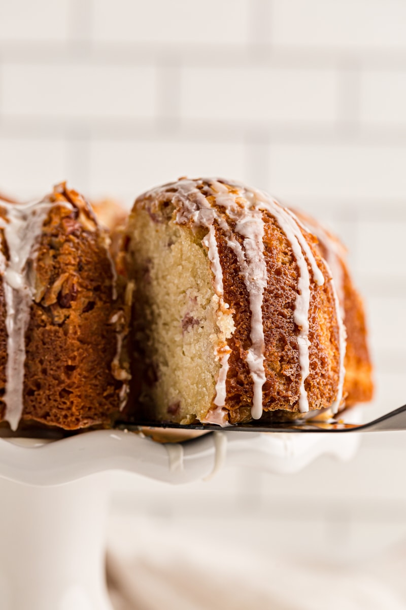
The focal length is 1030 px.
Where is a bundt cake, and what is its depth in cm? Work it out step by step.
Location: (229, 308)
Endpoints: (169, 183), (278, 412)
Span in the image = sqrt((278 - 169)^2 + (412 - 183)^2) = 254 px
True span ≈ 9.0 cm
Distance from the camera = focal length * true span / span in the image = 1030 * 9.0 / 254 = 36.5 cm
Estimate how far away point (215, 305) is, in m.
0.350
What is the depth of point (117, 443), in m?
0.357
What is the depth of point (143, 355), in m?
0.406
